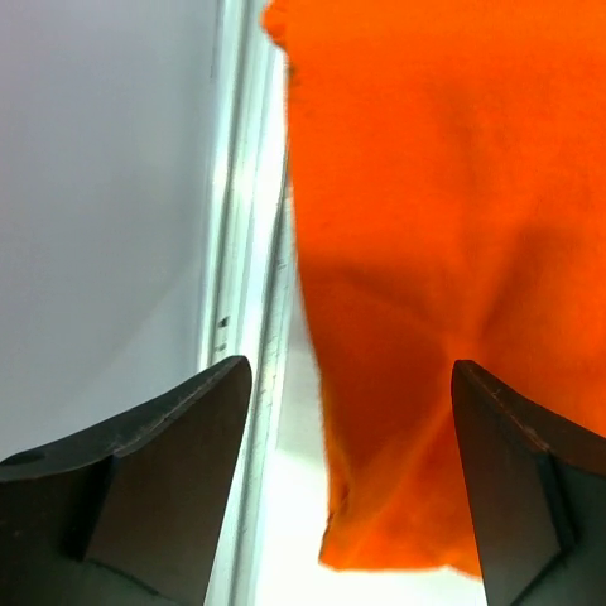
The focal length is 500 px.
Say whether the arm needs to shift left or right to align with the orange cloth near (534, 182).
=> Right
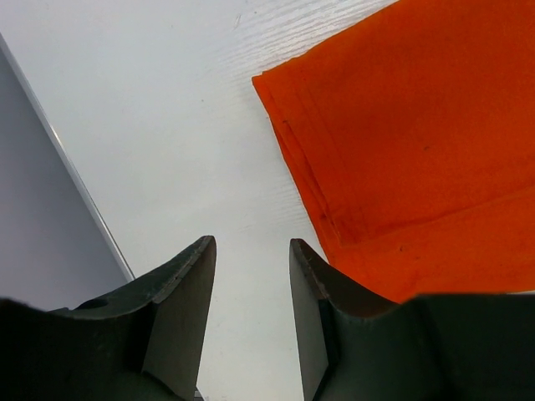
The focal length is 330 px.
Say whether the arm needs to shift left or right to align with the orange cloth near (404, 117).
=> Right
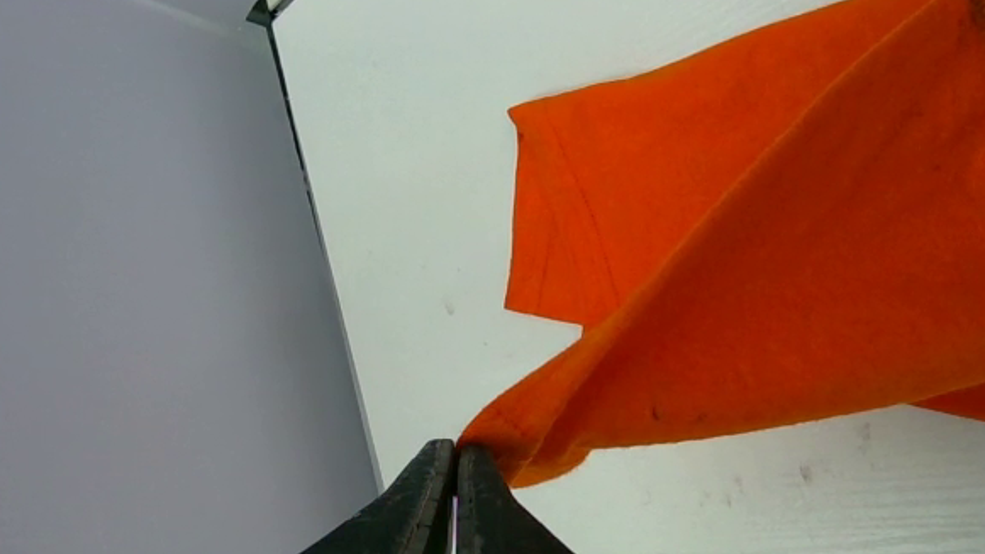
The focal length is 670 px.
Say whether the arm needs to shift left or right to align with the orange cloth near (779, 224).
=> Right
